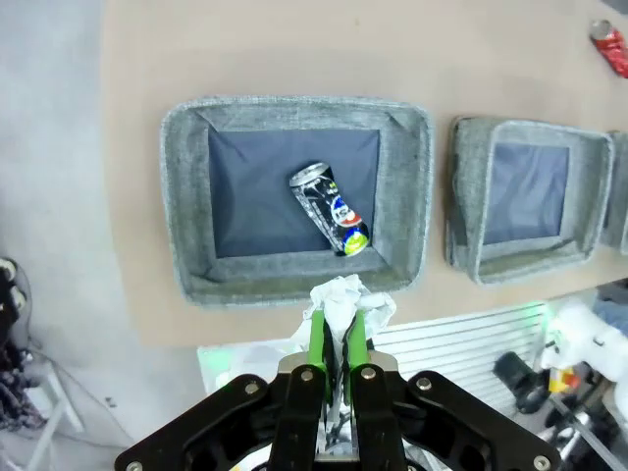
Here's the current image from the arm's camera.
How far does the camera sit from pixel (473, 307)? about 0.548 m
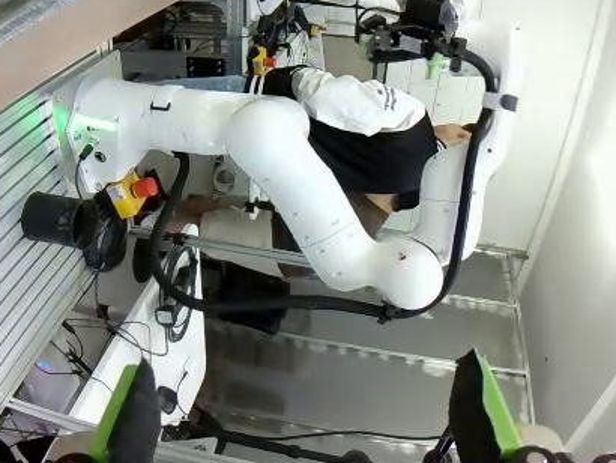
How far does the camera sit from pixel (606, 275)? about 2.650 m
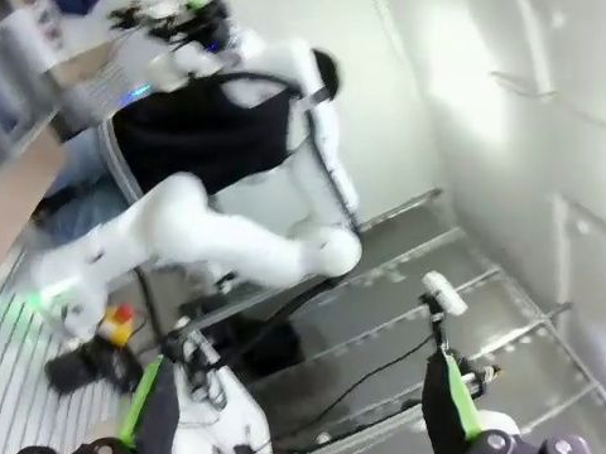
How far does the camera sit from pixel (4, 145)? about 0.574 m
